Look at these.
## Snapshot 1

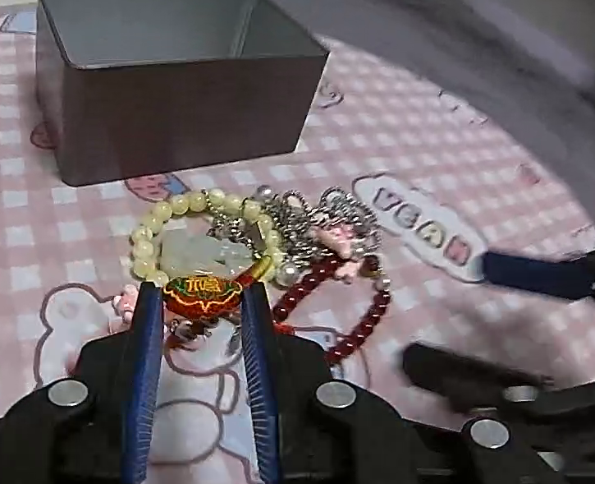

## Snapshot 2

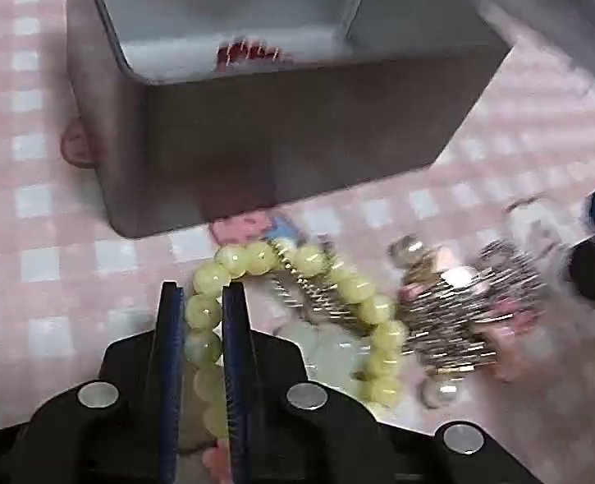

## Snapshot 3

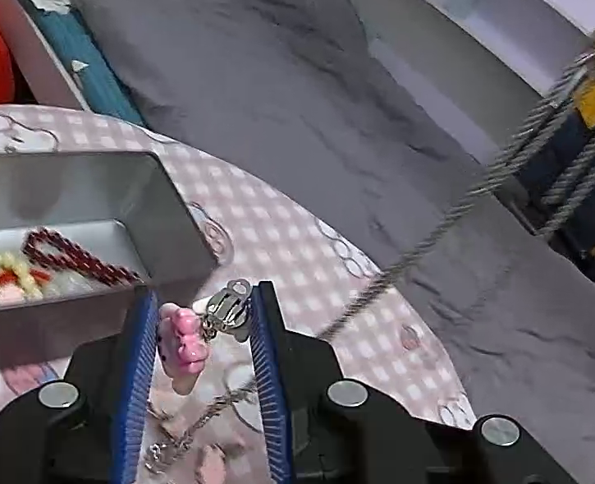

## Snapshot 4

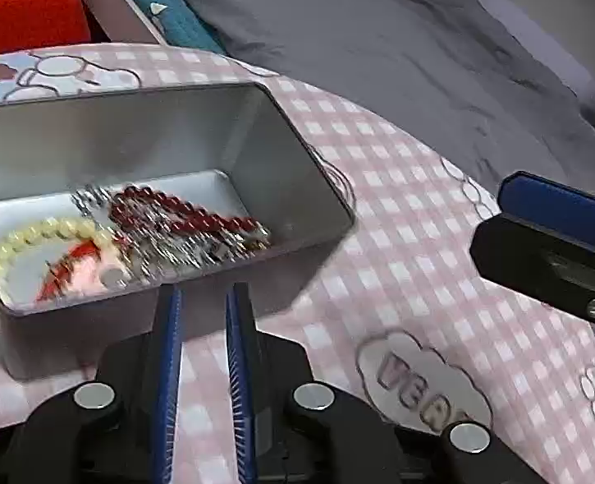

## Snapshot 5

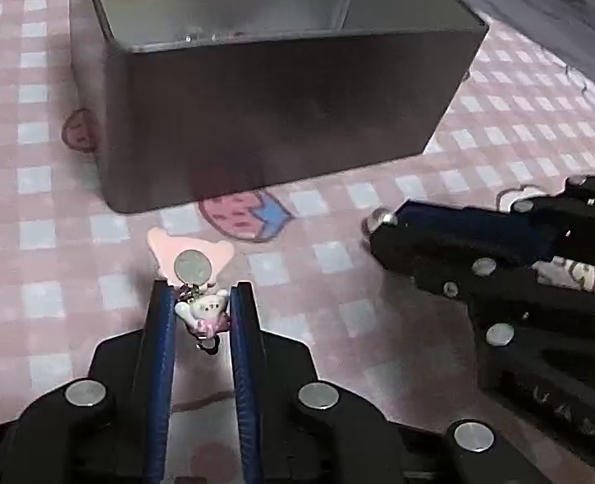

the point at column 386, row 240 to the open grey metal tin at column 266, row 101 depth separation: 2.5 cm
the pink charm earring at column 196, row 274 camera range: 13.1 cm
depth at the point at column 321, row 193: 19.0 cm
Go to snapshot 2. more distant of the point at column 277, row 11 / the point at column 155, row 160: the point at column 277, row 11
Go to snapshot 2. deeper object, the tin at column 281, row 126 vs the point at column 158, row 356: the tin at column 281, row 126
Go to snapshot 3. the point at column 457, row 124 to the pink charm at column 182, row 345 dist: 165.7 cm
